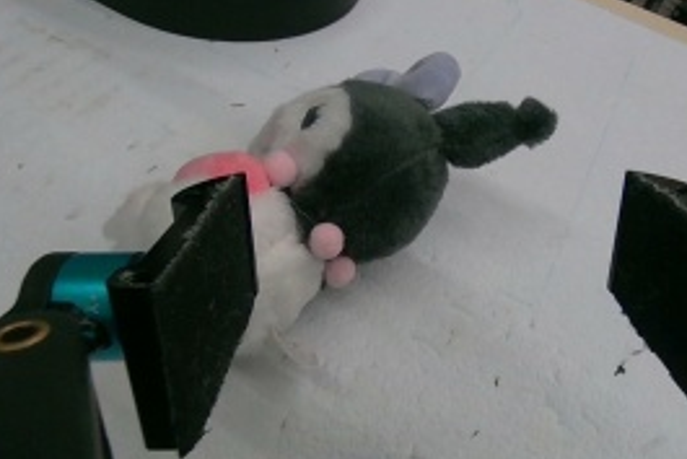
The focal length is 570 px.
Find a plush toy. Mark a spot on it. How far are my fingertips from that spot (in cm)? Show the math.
Where the fingertips would meet: pixel (432, 273), depth ~ 11.2 cm
Plush toy: pixel (356, 149), depth ~ 15.5 cm
Ahead = object depth - fingertip depth = 15.5 - 11.2 = 4.3 cm
Right of the fingertips ~ -1.7 cm
Down from the fingertips ~ -3.2 cm
Distance = sqrt(ahead**2 + right**2 + down**2) = sqrt(4.3**2 + (-1.7)**2 + (-3.2)**2) = 5.6 cm
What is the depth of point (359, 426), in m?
0.163
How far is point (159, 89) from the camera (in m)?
0.239
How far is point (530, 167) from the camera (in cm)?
25.0
